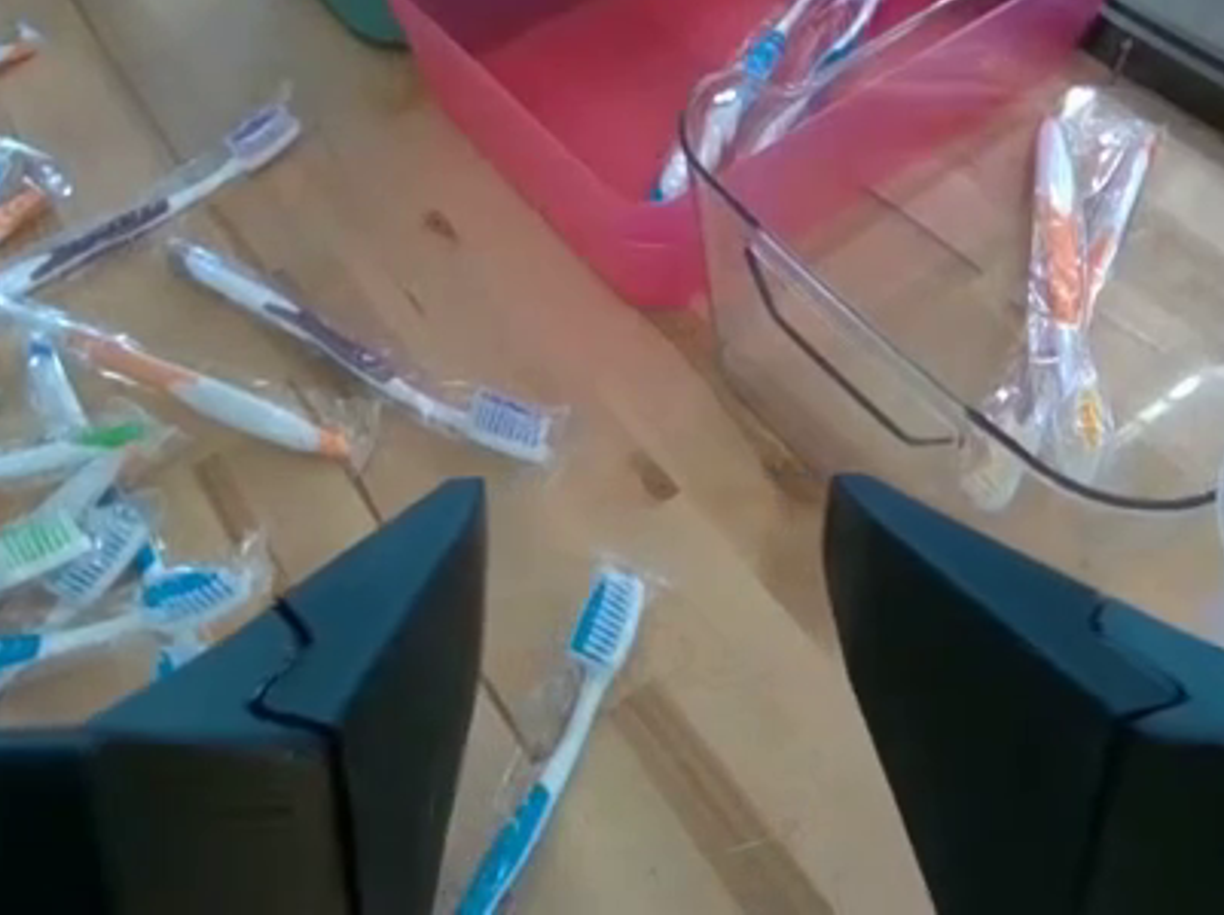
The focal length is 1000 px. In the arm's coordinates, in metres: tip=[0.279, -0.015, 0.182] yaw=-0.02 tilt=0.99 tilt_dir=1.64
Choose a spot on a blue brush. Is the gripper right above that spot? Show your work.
Blue brush: at (532, 803)
Spot straight below the gripper: (724, 846)
Gap right in the image ≈ -0.051 m
Gap up in the image ≈ 0.011 m
Image right, in the arm's axes = (cos(yaw), sin(yaw)) = (cos(-0.02), sin(-0.02)) = (1.000, -0.020)
Image up, in the arm's axes = (-sin(yaw), cos(yaw)) = (0.020, 1.000)
Move = gap right * image right + gap up * image up = -0.051 * (1.000, -0.020) + 0.011 * (0.020, 1.000) = (-0.051, 0.012) m
Goal = tip + move = (0.279, -0.015) + (-0.051, 0.012) = (0.228, -0.003) m
Distance to move = sqrt((-0.051)^2 + 0.012^2) = 0.052 m
Lined up (within 0.02 m)? 0.052 >= 0.02, so no
